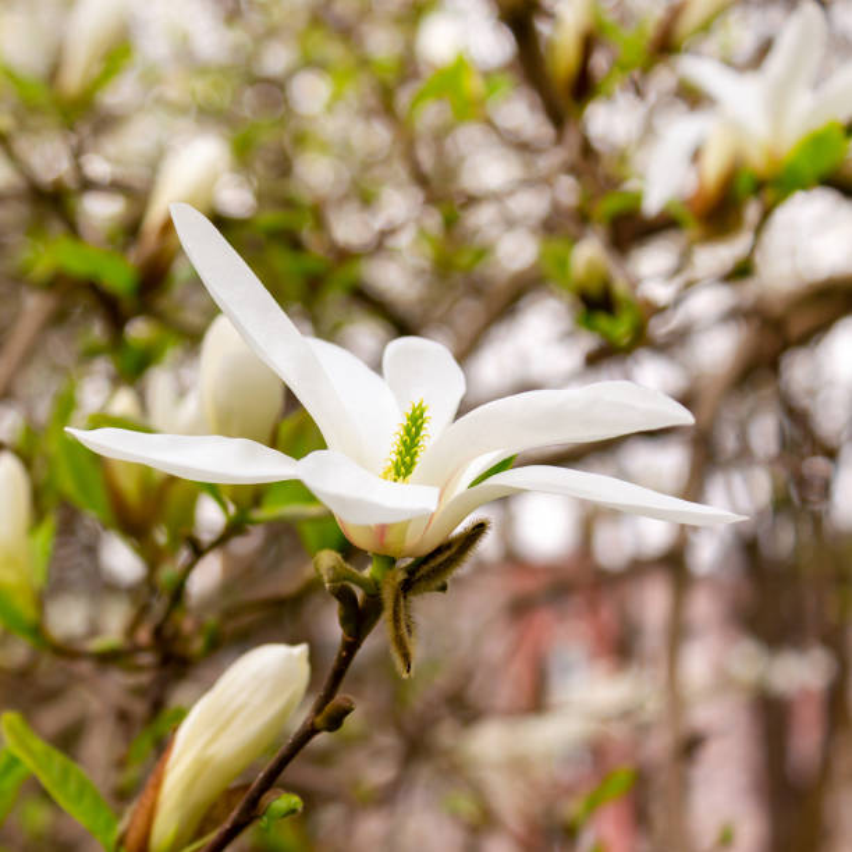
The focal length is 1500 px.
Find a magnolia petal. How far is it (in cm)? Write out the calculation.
Location: (571, 487)
Opposite edges: (435, 518), (741, 515)
Apparent size = sqrt((741 - 435)**2 + (518 - 515)**2) = 306 px
Physical size ~ 5.1 cm
Distance from the camera = focal length * physical size / apparent size = 1500 * 5.1 / 306 = 25.0 cm
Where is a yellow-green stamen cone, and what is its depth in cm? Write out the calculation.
Location: (408, 444)
Opposite edges: (394, 480), (422, 400)
Apparent size = sqrt((422 - 394)**2 + (480 - 400)**2) = 85 px
Physical size ~ 1.5 cm
Distance from the camera = focal length * physical size / apparent size = 1500 * 1.5 / 85 = 26.5 cm
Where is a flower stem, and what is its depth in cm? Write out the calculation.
Location: (298, 735)
Opposite edges: (220, 849), (387, 557)
Apparent size = sqrt((387 - 220)**2 + (849 - 557)**2) = 336 px
Physical size ~ 6.1 cm
Distance from the camera = focal length * physical size / apparent size = 1500 * 6.1 / 336 = 27.2 cm
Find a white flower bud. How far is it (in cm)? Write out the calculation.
Location: (237, 386)
Opposite edges: (213, 320), (261, 442)
Apparent size = sqrt((261 - 213)**2 + (442 - 320)**2) = 131 px
Physical size ~ 2.8 cm
Distance from the camera = focal length * physical size / apparent size = 1500 * 2.8 / 131 = 32.1 cm
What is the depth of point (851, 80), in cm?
42.5
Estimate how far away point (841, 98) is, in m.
0.429
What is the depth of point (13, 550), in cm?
37.5
